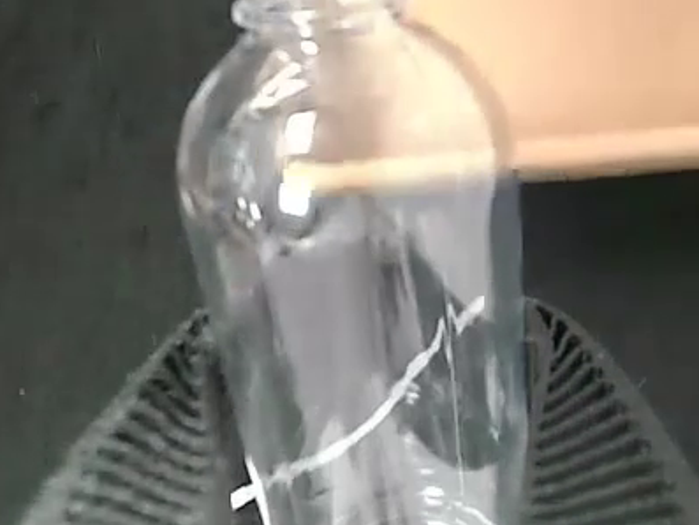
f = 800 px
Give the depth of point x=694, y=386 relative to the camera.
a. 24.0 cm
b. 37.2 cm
a. 24.0 cm
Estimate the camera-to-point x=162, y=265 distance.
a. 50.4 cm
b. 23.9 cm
b. 23.9 cm
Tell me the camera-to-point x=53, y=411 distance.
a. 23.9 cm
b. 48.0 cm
a. 23.9 cm
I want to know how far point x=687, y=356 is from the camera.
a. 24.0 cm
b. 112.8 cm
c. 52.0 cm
a. 24.0 cm
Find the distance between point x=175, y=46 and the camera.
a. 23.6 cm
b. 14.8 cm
a. 23.6 cm
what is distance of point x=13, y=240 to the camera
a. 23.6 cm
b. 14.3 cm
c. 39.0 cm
a. 23.6 cm
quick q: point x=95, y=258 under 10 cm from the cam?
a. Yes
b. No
b. No
